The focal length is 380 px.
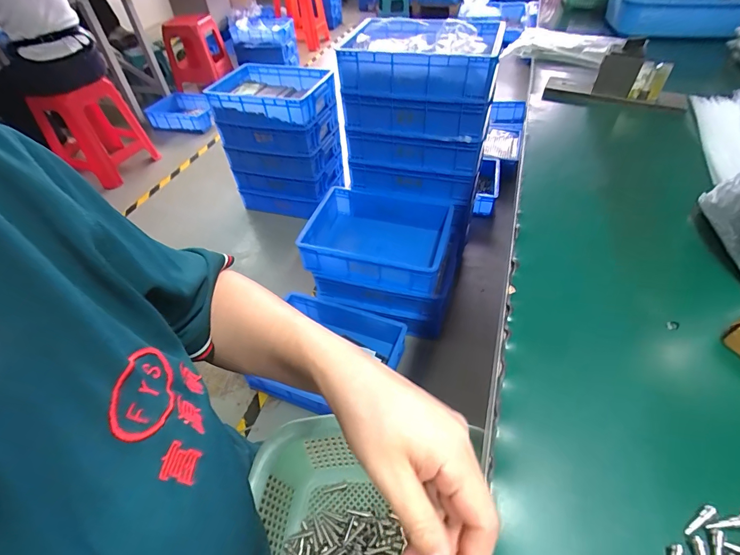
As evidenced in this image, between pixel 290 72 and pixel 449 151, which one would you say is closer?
pixel 449 151

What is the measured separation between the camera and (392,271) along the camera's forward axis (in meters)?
1.01

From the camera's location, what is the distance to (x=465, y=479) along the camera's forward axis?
0.627 feet

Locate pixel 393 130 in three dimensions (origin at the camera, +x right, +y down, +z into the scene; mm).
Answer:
(66, -410, 1053)

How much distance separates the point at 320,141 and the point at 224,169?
97.4 cm

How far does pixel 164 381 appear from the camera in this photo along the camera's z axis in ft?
0.64

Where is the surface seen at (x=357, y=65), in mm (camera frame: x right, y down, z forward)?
(-31, -550, 978)

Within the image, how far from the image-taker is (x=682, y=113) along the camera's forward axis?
0.56 meters

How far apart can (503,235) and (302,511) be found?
4.470 ft

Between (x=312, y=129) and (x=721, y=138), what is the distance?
1152 millimetres

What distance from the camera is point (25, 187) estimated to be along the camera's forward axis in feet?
0.57

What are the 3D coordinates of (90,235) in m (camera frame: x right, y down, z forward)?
(-0.140, -0.021, 0.189)

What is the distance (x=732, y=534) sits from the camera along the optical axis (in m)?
0.22

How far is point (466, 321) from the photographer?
1283 mm

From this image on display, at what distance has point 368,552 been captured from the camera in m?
0.33

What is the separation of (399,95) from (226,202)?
1.56 meters

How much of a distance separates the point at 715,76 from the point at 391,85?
669 millimetres

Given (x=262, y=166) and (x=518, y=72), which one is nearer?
(x=262, y=166)

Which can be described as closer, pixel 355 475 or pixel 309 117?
pixel 355 475

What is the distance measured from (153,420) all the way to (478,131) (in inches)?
39.83

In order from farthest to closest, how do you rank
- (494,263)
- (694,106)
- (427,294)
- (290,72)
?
1. (290,72)
2. (494,263)
3. (427,294)
4. (694,106)

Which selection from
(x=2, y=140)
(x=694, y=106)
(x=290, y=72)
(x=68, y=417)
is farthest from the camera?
(x=290, y=72)

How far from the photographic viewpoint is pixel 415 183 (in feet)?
3.79
